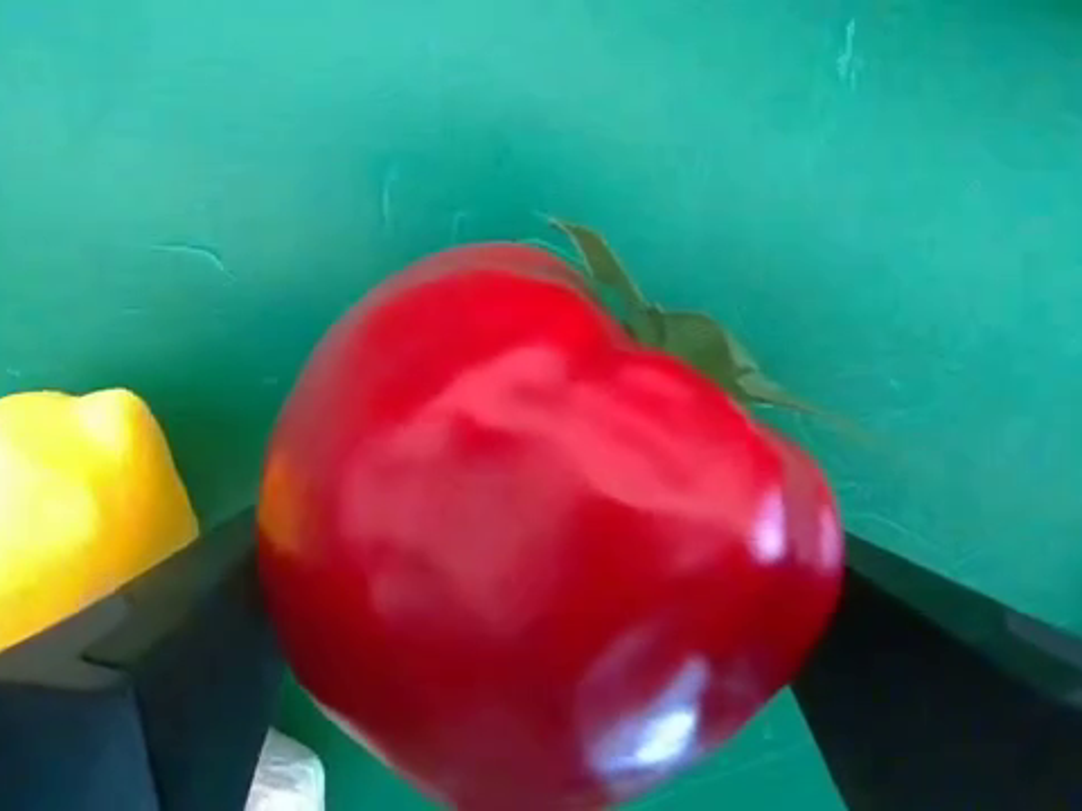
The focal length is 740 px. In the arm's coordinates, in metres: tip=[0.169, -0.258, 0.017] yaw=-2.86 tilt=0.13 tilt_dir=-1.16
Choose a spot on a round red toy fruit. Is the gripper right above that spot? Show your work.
Round red toy fruit: at (553, 537)
Where the gripper would land: (550, 536)
Gap right in the image ≈ -0.003 m
Gap up in the image ≈ 0.015 m
Image right, in the arm's axes = (cos(yaw), sin(yaw)) = (cos(-2.86), sin(-2.86)) = (-0.961, -0.278)
Image up, in the arm's axes = (-sin(yaw), cos(yaw)) = (0.278, -0.961)
Move = gap right × image right + gap up × image up = -0.003 × (-0.961, -0.278) + 0.015 × (0.278, -0.961) = (0.007, -0.014) m
New position = tip + move = (0.169, -0.258) + (0.007, -0.014) = (0.176, -0.272) m
Length of the move = √(0.007² + (-0.014)²) = 0.016 m
Lined up (within 0.02 m)? 0.016 < 0.02, so yes
